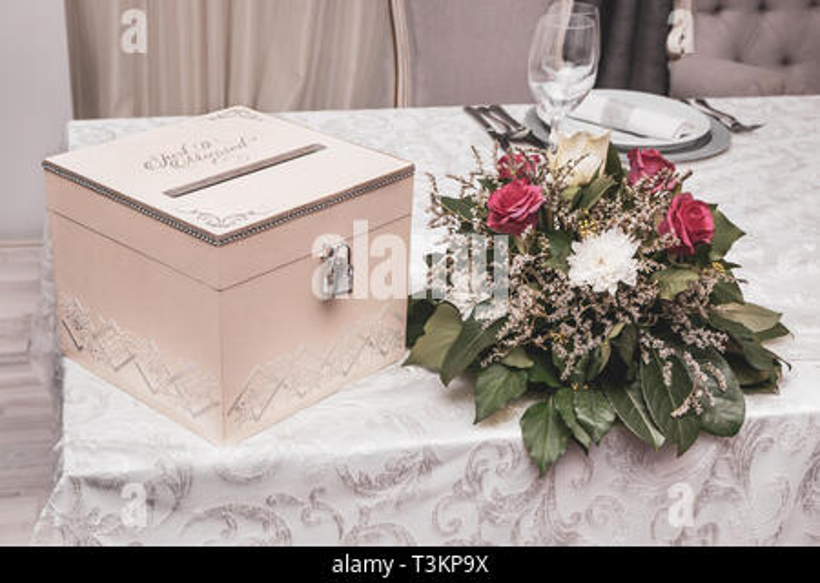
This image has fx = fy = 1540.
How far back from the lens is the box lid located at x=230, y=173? Its depth is about 1.47 metres.
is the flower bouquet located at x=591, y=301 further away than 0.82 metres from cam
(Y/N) Y
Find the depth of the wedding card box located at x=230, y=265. Roughly 1.37 metres.
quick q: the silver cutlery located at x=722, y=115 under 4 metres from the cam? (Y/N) Y
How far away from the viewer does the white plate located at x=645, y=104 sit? About 2.19 metres from the camera.
